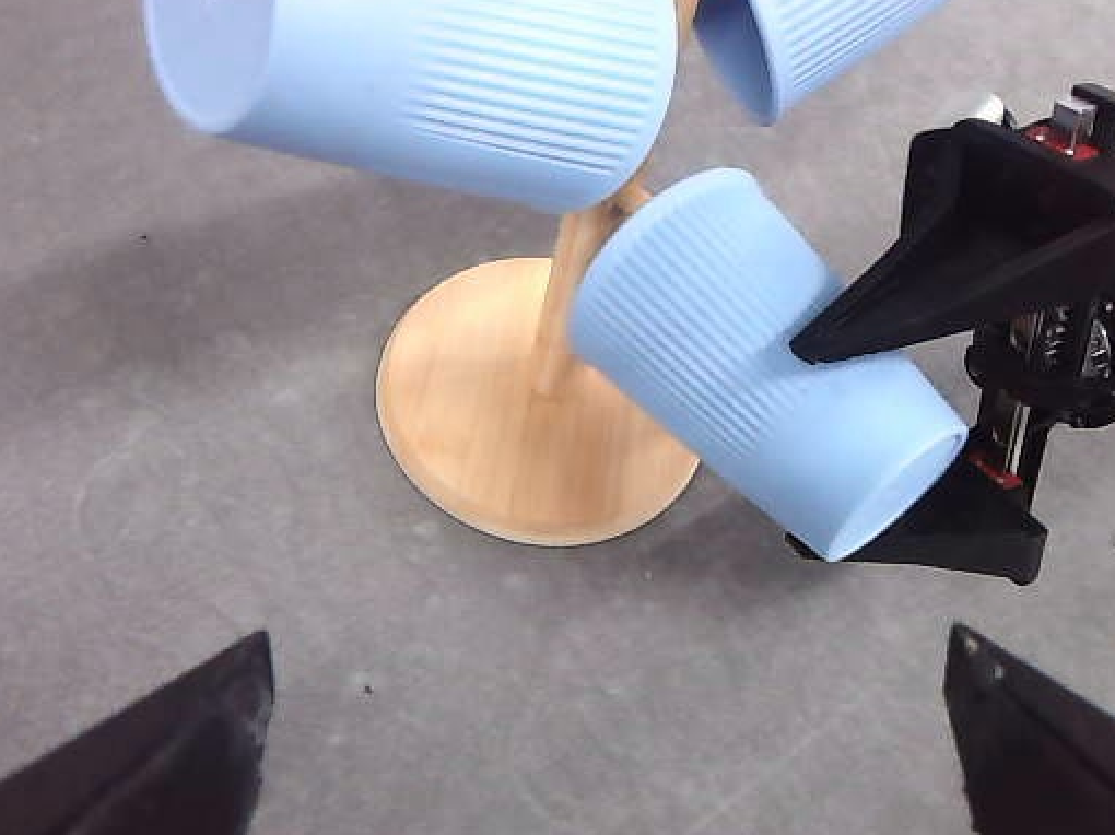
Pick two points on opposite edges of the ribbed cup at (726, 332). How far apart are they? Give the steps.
Real size ≈ 11.8 cm
Edges: (626, 224), (898, 517)
Apparent size = √((898 − 626)² + (517 − 224)²) = 400 px
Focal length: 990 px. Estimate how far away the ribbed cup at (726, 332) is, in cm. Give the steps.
Depth = focal length × real size / apparent size = 990 × 11.8 / 400 = 29.2 cm
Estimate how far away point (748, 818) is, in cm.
37.8
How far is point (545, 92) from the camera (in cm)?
24.3
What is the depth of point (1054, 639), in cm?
44.5
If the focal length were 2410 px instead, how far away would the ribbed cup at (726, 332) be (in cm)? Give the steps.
Depth = focal length × real size / apparent size = 2410 × 11.8 / 400 = 71.1 cm
